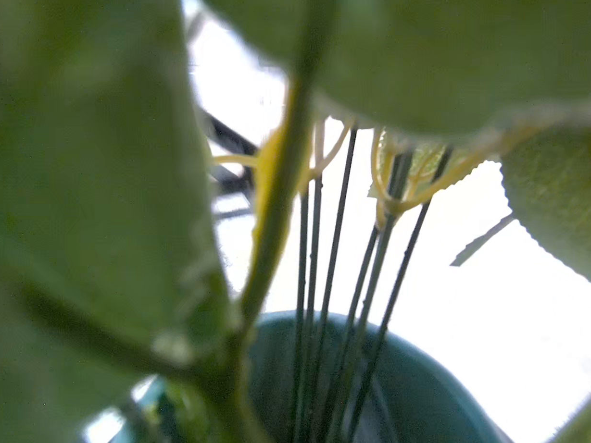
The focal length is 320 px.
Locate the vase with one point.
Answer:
(414, 392)

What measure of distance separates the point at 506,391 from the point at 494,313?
0.370 feet

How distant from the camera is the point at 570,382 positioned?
0.312 m

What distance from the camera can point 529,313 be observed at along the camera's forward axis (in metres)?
0.397

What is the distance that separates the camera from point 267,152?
10.0 centimetres

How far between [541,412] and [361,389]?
264mm

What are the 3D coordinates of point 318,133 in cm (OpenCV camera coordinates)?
(0.6, -2.1, 8.2)

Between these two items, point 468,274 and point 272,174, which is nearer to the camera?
point 272,174

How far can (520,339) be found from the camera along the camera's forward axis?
14.17 inches

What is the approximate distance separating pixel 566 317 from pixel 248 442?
47.6 cm

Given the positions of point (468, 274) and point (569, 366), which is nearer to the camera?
point (569, 366)

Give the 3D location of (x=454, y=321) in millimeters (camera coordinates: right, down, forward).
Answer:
(194, 114, 386)

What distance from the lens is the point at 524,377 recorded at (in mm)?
317

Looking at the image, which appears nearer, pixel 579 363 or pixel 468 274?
pixel 579 363

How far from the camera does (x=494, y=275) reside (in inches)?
18.36

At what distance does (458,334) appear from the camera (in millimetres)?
368

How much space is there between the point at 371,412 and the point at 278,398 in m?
0.044

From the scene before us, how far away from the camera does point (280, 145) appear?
71 mm
